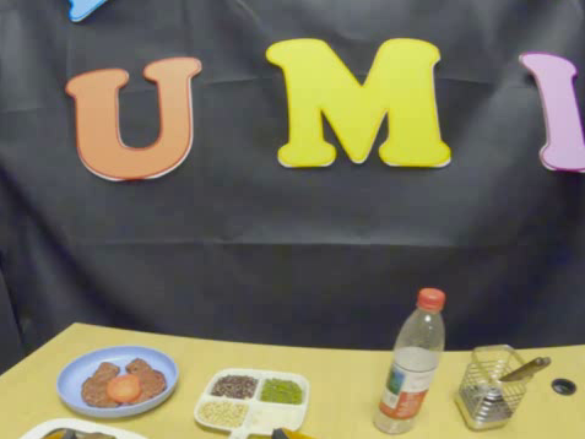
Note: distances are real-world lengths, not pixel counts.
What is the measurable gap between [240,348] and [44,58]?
90.1 centimetres

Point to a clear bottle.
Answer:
(411, 362)

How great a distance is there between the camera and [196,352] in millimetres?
684

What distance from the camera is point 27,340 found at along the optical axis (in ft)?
2.702

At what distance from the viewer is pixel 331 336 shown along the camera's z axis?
32.72 inches

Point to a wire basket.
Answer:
(489, 388)

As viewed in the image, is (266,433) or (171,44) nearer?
(266,433)

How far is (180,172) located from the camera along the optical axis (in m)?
0.806

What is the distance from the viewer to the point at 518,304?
31.73 inches

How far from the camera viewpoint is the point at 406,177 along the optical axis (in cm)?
79.3

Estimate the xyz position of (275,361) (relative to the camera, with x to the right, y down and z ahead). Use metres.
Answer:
(-0.021, 0.288, 0.667)

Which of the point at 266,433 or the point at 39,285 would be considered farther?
the point at 39,285

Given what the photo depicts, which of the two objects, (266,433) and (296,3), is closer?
(266,433)

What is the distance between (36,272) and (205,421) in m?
0.638

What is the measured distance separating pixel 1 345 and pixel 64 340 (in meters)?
0.276

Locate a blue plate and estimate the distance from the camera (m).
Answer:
[118, 383], 0.511 m

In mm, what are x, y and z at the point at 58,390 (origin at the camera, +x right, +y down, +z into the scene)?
(-340, 295, 462)

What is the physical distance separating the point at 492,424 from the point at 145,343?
0.652 m

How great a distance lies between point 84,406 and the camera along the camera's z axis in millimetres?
436

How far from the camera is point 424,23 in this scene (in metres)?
0.735
